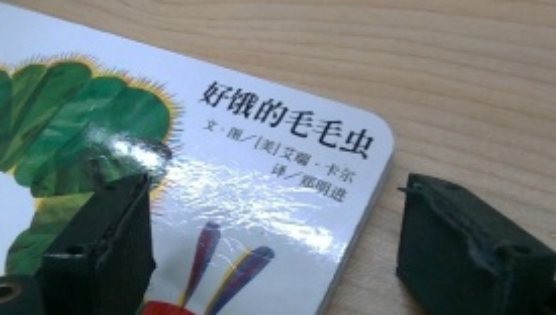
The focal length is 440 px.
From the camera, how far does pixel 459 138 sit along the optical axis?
12.3 cm

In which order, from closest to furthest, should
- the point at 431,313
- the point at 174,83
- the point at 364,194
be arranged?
the point at 431,313
the point at 364,194
the point at 174,83

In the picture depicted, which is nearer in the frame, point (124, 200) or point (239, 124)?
point (124, 200)

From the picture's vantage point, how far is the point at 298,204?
10.8 cm

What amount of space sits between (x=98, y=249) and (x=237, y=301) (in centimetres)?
4.3

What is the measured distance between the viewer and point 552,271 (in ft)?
0.22

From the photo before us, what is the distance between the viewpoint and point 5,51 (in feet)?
0.51

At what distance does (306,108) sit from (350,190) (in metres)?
0.03

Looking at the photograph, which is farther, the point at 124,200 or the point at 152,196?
the point at 152,196

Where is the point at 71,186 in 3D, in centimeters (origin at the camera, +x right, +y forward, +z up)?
(-5.9, 12.0, -0.8)

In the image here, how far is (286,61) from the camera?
0.483ft

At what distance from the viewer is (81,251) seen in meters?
0.06

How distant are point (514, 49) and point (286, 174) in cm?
7.7

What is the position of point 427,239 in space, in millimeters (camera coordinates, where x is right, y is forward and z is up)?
(28, 84, -15)

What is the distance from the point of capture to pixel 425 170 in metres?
0.12

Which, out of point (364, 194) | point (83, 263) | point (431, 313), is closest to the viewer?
point (83, 263)

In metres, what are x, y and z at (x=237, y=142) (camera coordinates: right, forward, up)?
(-0.011, 0.119, 0.004)

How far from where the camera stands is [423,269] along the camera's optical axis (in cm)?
8.5

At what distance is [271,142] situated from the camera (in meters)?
0.12

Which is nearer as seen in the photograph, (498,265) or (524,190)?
(498,265)

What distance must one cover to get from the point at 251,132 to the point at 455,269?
63 millimetres

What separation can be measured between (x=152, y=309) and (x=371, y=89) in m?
0.09

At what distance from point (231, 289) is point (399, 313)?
4.0cm
